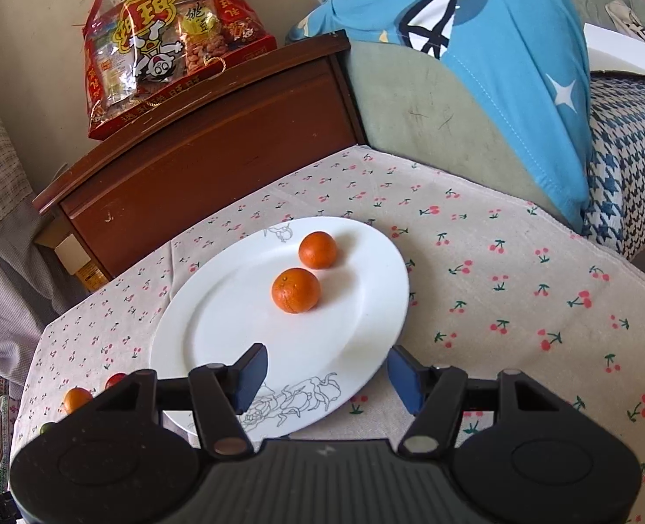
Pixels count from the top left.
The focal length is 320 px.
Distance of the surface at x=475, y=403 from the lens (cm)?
8.0 cm.
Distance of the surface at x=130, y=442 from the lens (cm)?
4.9 cm.
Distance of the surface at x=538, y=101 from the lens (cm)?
15.6 cm.
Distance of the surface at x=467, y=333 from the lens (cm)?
16.7 cm.
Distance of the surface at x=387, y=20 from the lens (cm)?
23.8 cm.
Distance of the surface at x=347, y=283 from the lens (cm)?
22.6 cm.
